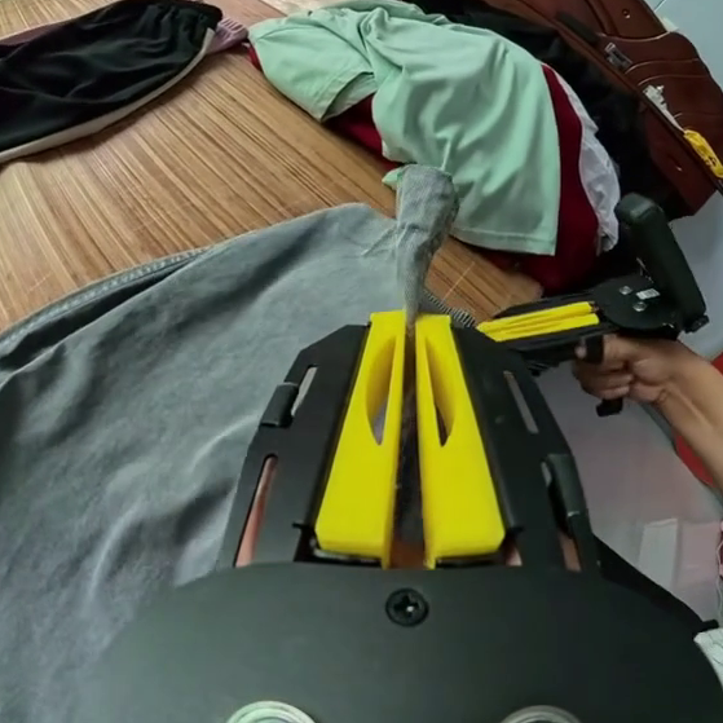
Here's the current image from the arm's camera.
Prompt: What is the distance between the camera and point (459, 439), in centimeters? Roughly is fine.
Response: 8

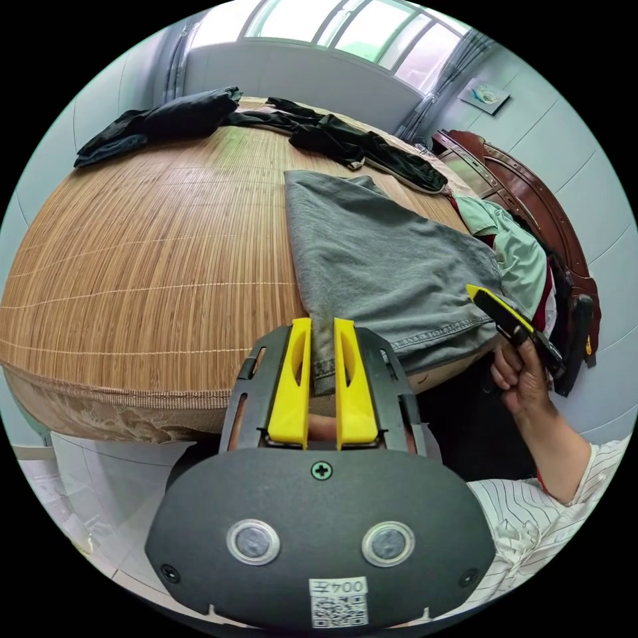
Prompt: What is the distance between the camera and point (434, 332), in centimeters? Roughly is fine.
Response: 25

